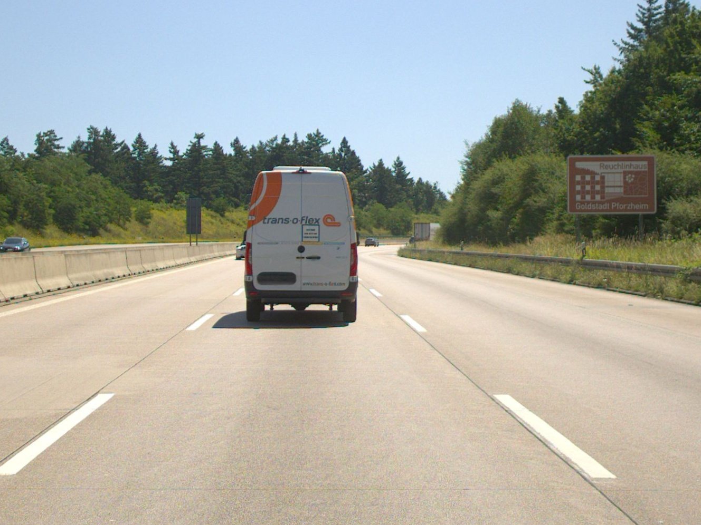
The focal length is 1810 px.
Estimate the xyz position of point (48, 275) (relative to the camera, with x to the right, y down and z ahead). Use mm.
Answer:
(-7802, 352, 46661)

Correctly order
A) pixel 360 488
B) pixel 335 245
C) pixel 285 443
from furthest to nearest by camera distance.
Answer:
pixel 335 245 > pixel 285 443 > pixel 360 488

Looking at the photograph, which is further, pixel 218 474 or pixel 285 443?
pixel 285 443

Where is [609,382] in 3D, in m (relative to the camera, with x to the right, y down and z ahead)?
(2.63, 1.22, 18.41)

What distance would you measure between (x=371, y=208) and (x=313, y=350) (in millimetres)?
6805

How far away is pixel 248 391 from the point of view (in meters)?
17.1

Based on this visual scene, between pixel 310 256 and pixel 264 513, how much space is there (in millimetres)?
19694

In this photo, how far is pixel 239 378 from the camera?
18640mm

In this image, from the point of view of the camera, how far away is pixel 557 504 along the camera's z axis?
33.1 ft

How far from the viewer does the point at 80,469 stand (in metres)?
11.4

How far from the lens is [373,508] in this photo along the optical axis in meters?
10.0

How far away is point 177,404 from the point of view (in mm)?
15768

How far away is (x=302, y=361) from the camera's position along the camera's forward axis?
20894 millimetres

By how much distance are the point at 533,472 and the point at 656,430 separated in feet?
9.23

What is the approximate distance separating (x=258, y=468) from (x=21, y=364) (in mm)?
9288

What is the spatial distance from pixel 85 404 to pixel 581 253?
51297 mm

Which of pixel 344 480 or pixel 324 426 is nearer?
pixel 344 480

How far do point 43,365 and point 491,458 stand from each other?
9323 mm

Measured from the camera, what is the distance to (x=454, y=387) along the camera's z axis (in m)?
17.8

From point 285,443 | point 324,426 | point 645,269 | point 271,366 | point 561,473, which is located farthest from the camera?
point 645,269

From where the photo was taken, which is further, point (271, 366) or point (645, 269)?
point (645, 269)

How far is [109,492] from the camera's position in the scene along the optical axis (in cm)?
1039

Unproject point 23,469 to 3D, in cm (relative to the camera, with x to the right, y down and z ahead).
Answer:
(-206, 129, 1136)
